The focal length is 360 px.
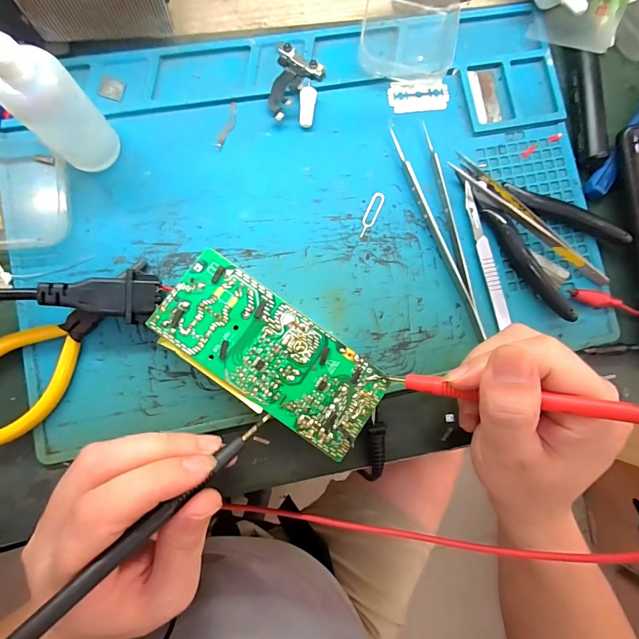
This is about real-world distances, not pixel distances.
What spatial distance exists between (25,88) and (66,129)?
0.085 ft

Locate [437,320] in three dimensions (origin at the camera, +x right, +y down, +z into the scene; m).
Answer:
(0.078, 0.001, 0.240)

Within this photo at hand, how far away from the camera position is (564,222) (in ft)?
0.825

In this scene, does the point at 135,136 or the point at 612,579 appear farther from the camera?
the point at 612,579

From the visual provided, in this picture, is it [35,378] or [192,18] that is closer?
[35,378]

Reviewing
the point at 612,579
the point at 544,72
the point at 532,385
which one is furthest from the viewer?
the point at 612,579

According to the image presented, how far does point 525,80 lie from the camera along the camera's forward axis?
258 millimetres

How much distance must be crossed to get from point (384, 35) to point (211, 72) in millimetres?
121

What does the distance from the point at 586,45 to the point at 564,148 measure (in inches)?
2.78

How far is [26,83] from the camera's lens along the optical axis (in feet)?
0.551

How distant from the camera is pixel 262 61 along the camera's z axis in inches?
9.49

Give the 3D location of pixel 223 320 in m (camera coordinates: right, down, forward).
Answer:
(-0.055, 0.001, 0.206)

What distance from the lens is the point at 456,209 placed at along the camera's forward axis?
9.63 inches

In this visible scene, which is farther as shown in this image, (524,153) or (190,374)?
(524,153)

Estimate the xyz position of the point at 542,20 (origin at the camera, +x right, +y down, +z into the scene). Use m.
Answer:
(0.158, -0.211, 0.256)

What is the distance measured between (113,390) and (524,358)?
22.5cm

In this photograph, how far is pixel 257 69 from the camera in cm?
24.1

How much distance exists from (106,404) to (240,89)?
22.1cm

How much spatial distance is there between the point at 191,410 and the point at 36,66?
19.0cm

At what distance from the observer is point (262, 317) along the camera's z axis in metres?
0.209

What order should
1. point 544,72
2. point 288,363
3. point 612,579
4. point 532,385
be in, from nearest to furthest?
1. point 532,385
2. point 288,363
3. point 544,72
4. point 612,579

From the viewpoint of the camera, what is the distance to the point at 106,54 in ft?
0.766

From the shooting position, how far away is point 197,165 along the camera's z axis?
0.765ft
